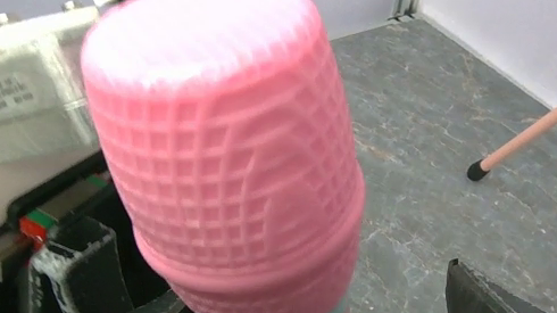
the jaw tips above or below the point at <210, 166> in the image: below
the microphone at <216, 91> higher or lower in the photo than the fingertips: higher
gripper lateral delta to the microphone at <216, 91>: left 14 millimeters
